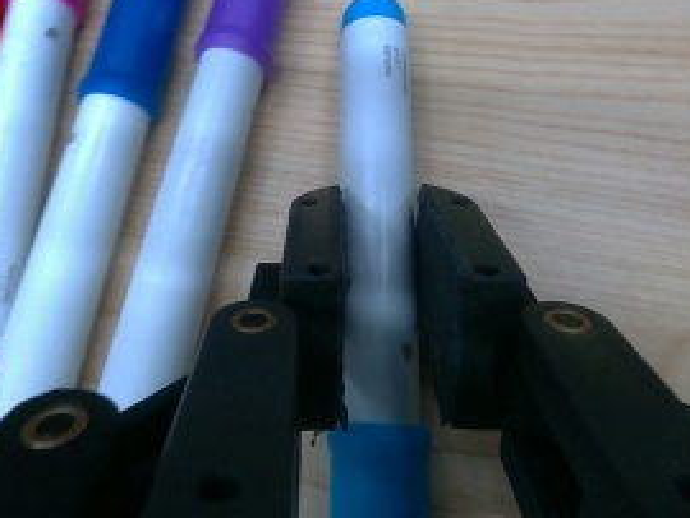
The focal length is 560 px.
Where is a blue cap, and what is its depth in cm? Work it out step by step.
Position in the image: (134, 52)
Endpoints: (112, 11), (177, 33)
Apparent size = √((177 − 112)² + (33 − 11)²) = 69 px
True size ≈ 1.5 cm
Depth = focal length × true size / apparent size = 560 × 1.5 / 69 = 12.2 cm
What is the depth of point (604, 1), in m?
0.132
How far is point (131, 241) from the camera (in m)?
0.120
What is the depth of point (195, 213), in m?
0.109
